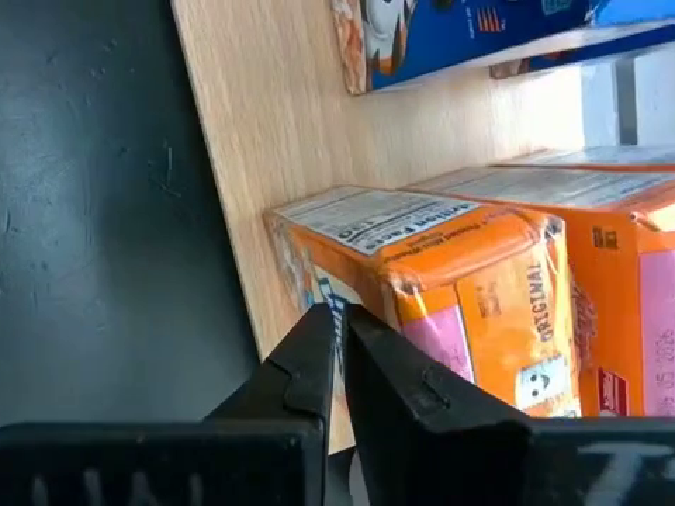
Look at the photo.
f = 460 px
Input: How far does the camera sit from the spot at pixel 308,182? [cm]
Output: 20.5 centimetres
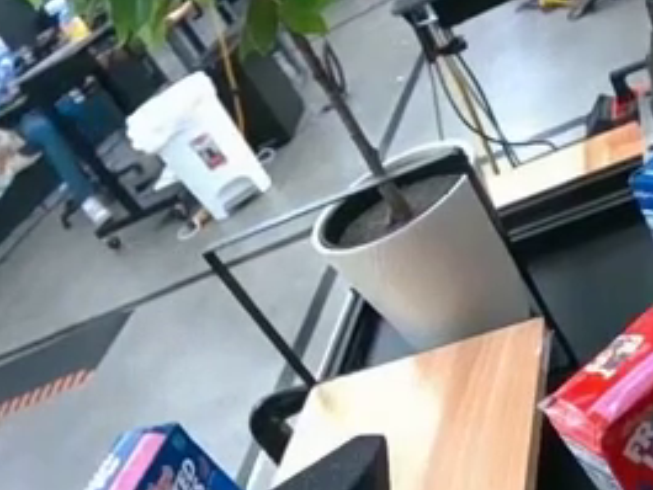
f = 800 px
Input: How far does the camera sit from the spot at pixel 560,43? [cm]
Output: 349.1 centimetres
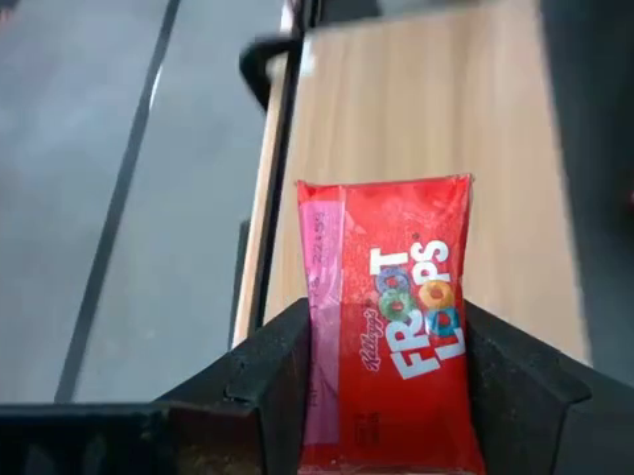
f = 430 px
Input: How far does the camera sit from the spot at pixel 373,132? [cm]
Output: 32.7 centimetres
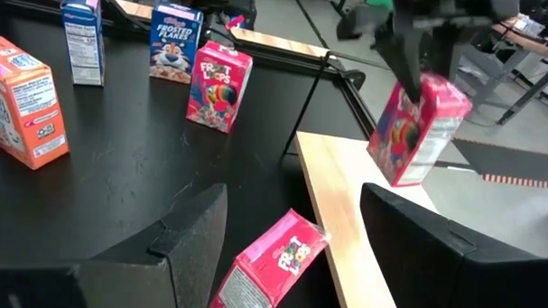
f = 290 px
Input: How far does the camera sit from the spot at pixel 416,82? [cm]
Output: 31.1 centimetres
